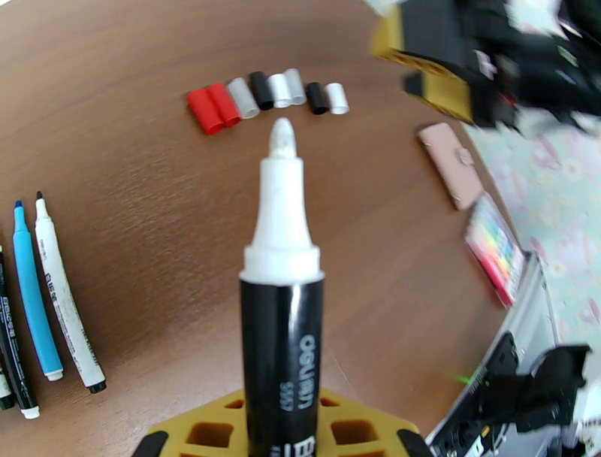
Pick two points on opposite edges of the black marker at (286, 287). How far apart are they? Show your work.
Physical size ≈ 1.4 cm
Edges: (240, 287), (322, 287)
Size in pixels = 322 - 240 = 82 px
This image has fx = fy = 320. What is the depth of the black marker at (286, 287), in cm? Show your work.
Depth = focal length × physical size / size in pixels = 320 × 1.4 / 82 = 5.5 cm
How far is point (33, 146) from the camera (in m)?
0.173
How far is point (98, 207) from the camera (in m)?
0.188
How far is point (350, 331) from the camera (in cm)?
24.0
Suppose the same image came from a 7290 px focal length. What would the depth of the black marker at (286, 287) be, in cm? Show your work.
Depth = focal length × physical size / size in pixels = 7290 × 1.4 / 82 = 124.5 cm
